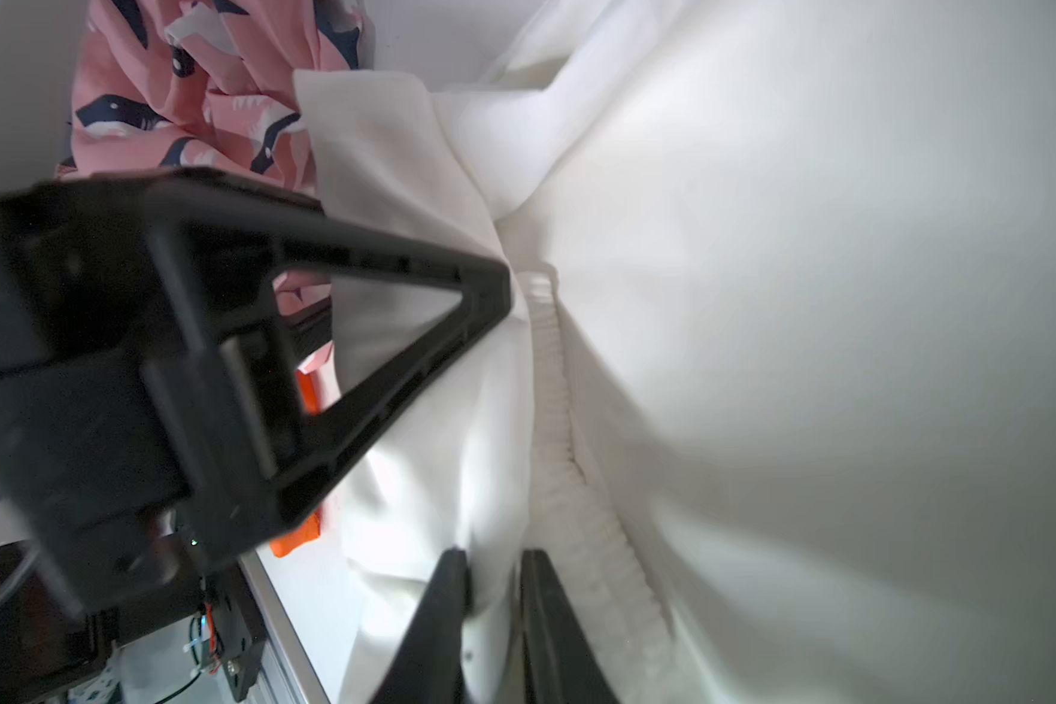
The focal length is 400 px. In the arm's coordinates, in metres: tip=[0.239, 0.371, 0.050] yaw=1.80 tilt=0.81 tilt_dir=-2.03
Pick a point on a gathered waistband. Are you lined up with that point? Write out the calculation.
Gathered waistband: at (561, 421)
Where the gripper would land if it went straight down: (493, 570)
Offset right in the image ≈ -0.001 m
Offset up in the image ≈ 0.029 m
Image right, in the arm's axes = (cos(yaw), sin(yaw)) = (cos(1.80), sin(1.80)) = (-0.227, 0.974)
Image up, in the arm's axes = (-sin(yaw), cos(yaw)) = (-0.974, -0.227)
Move = offset right × image right + offset up × image up = -0.001 × (-0.227, 0.974) + 0.029 × (-0.974, -0.227) = (-0.028, -0.008) m
Goal = tip + move = (0.239, 0.371) + (-0.028, -0.008) = (0.211, 0.363) m
Length of the move = √((-0.028)² + (-0.008)²) = 0.029 m
Lined up (within 0.02 m)? 0.029 ≥ 0.02, so no
